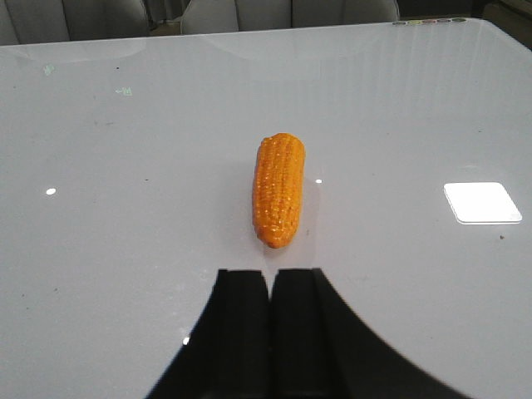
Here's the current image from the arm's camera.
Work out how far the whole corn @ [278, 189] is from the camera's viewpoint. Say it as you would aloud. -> thirty-three centimetres
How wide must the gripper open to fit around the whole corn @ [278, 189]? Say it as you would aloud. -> four centimetres
